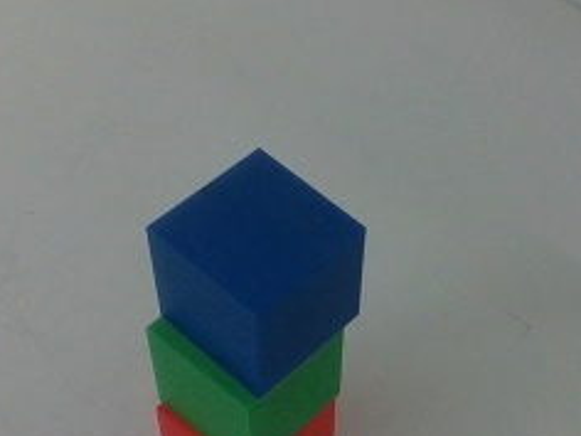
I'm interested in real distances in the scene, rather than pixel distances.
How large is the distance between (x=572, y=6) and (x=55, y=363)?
35.5cm

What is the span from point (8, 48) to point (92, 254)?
144 mm

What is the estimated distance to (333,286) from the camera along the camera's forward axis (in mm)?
360

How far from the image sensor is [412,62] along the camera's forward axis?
0.616 m

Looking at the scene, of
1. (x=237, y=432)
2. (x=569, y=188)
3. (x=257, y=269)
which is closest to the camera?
(x=257, y=269)

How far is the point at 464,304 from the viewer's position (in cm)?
52.6

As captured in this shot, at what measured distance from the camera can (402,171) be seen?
22.52 inches

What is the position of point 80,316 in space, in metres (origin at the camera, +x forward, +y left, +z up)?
(0.517, 0.096, -0.045)

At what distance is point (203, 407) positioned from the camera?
39.9 centimetres

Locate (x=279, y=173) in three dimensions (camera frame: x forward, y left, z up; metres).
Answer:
(0.367, 0.004, 0.014)

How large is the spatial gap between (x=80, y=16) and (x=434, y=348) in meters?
0.277

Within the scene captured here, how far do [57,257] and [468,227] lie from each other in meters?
0.200

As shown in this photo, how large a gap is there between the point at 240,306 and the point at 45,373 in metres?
0.190

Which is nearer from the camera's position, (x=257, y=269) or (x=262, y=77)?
(x=257, y=269)

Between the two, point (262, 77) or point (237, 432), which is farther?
point (262, 77)

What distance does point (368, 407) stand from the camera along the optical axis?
49.2 cm

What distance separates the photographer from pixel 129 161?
0.572 metres

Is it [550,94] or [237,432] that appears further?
[550,94]

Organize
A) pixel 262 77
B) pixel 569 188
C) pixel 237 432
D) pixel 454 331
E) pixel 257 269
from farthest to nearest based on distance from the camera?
1. pixel 262 77
2. pixel 569 188
3. pixel 454 331
4. pixel 237 432
5. pixel 257 269

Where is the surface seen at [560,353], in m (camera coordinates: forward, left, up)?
(0.511, -0.126, -0.063)

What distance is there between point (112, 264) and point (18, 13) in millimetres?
177

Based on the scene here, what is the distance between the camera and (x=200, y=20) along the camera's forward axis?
63.2cm

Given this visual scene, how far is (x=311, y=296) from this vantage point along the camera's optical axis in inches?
13.89
